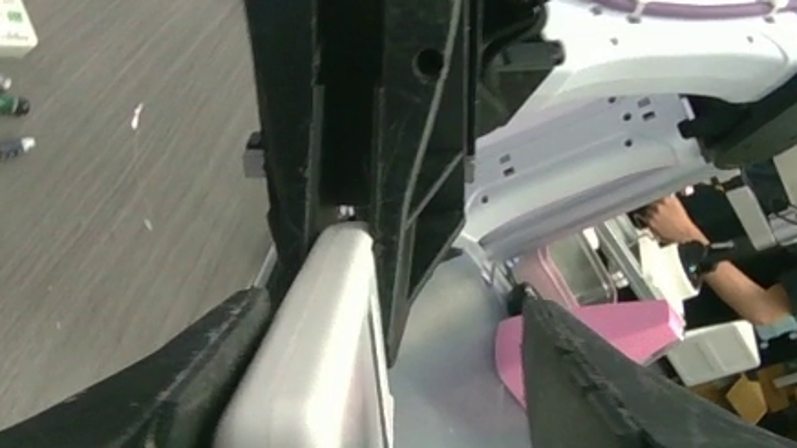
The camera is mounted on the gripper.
What's the lateral misalignment of the remote located at (x=309, y=437) relative to the jaws?
left 0.9 cm
